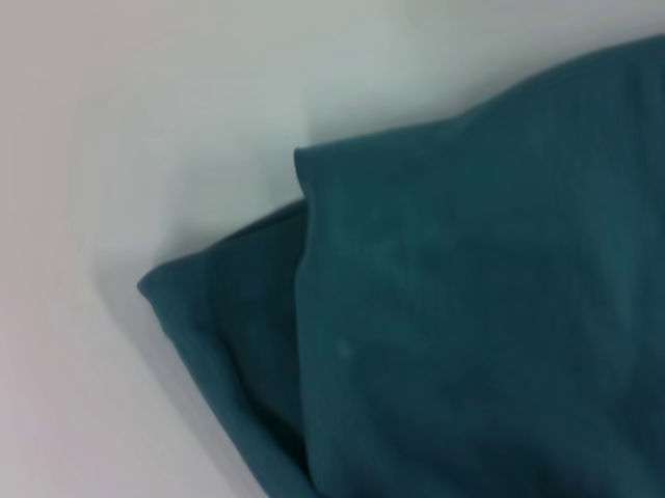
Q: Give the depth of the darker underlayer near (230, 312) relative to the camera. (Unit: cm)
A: 20.1 centimeters
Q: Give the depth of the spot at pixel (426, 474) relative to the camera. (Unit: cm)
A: 19.4 centimeters
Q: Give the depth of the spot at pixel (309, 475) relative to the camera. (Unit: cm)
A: 19.6 centimeters
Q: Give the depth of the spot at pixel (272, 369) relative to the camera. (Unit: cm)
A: 20.0 centimeters
